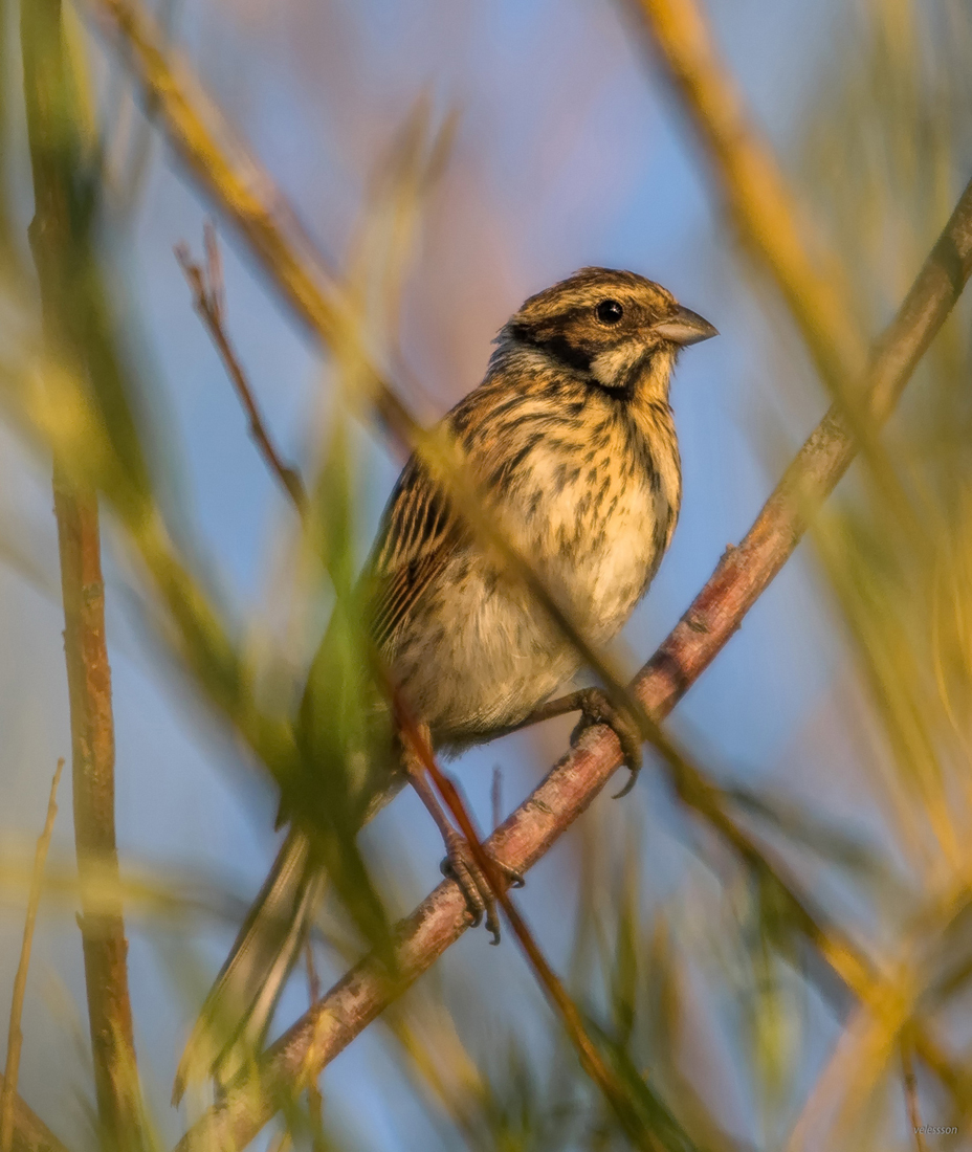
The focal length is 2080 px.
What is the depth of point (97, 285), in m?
0.14
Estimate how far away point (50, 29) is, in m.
0.14
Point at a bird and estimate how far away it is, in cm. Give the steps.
Pixel: (467, 607)
Endpoints: (174, 1097), (658, 285)
Span in pixels = sqrt((658 - 174)^2 + (1097 - 285)^2) = 945 px
Physical span ≈ 13.8 cm
Depth = focal length * physical span / span in pixels = 2080 * 13.8 / 945 = 30.4 cm
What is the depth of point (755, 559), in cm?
19.6
